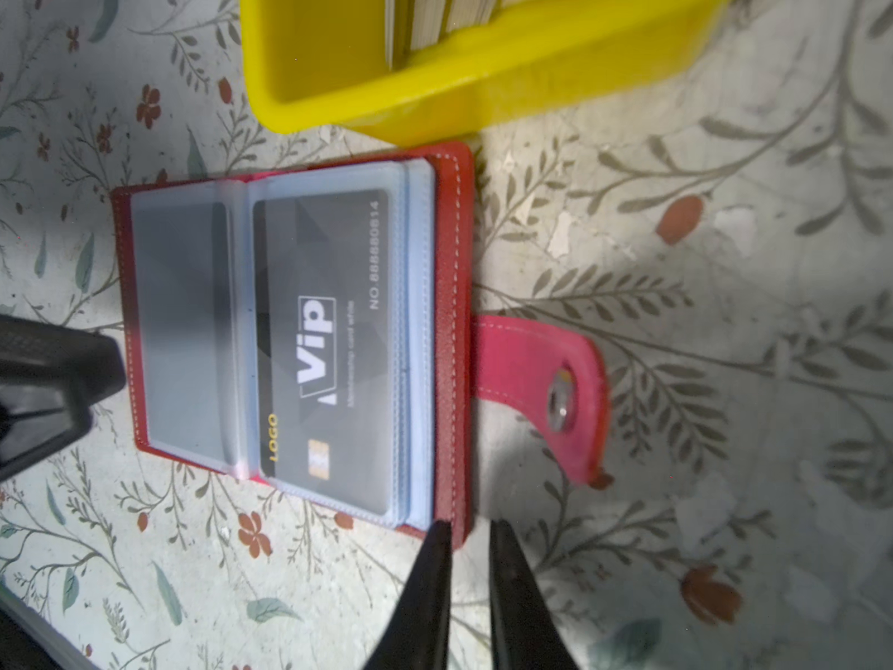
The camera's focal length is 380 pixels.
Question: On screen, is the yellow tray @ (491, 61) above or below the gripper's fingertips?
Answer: above

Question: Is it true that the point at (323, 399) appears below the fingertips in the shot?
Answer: no

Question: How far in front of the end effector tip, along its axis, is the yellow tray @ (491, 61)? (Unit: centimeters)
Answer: 0.6 centimeters

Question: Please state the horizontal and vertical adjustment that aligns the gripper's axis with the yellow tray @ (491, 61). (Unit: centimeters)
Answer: 0.4 centimeters to the right, 9.6 centimeters up

